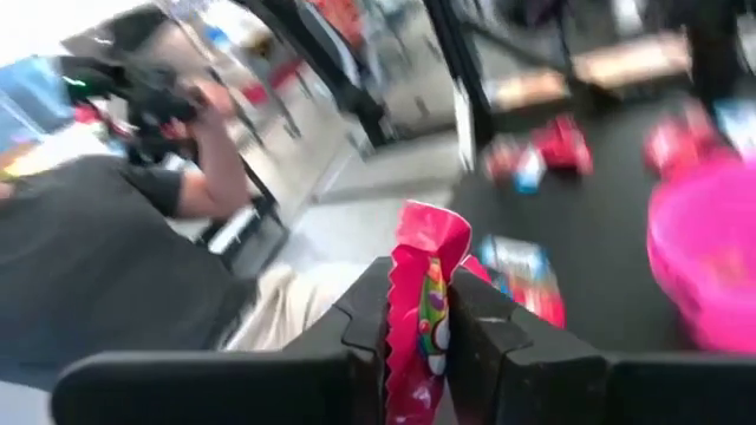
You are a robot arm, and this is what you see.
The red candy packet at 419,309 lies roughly 25mm from the fingertips.
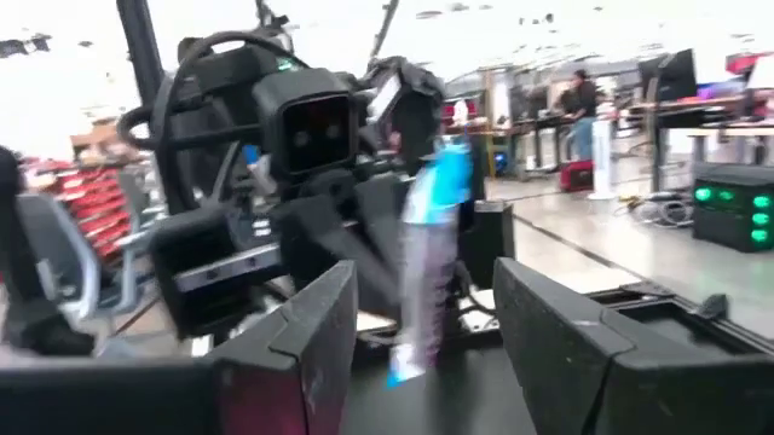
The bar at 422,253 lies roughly 8mm from the fingertips.
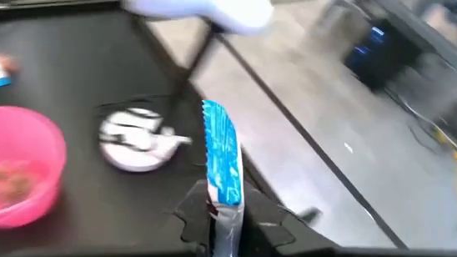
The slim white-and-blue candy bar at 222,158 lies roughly 34mm from the fingertips.
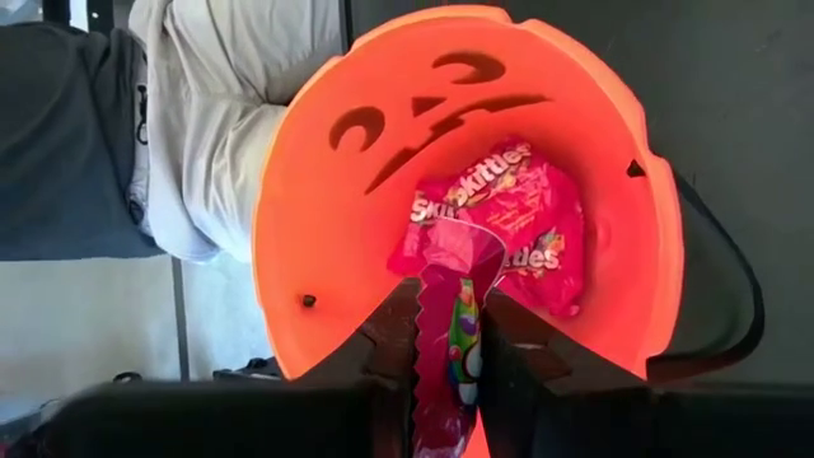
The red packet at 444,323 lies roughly 25mm from the fingertips.
